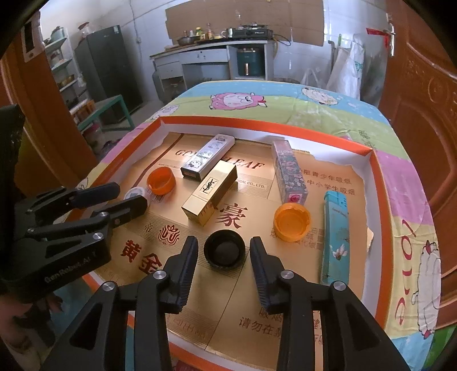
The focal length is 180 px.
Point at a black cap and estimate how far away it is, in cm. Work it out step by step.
Location: (224, 249)
Edges: (203, 249), (245, 249)
Apparent size = 245 - 203 = 42 px
Actual size ~ 2.9 cm
Depth = focal length * actual size / apparent size = 180 * 2.9 / 42 = 12.4 cm
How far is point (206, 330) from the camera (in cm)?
9.7
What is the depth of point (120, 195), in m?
0.185
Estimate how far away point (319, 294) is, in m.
0.065
